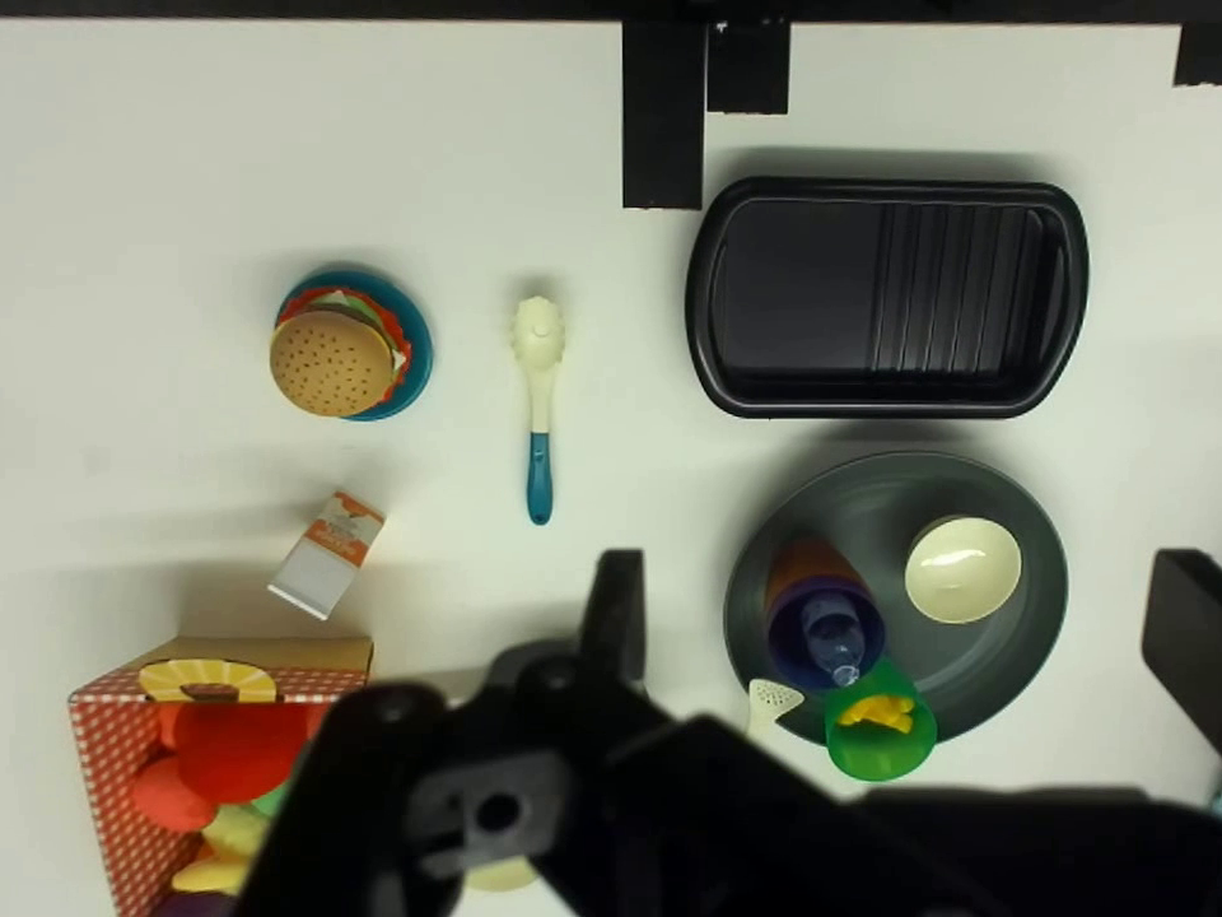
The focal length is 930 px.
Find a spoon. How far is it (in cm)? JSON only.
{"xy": [539, 383], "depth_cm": 61.6}
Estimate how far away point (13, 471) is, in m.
0.625
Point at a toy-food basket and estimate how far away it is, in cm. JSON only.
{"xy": [102, 789], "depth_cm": 61.5}
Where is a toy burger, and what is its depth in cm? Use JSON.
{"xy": [334, 362], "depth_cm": 54.5}
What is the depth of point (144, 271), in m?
0.583
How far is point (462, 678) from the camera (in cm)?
71.1
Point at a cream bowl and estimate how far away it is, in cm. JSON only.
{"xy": [961, 571], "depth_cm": 65.7}
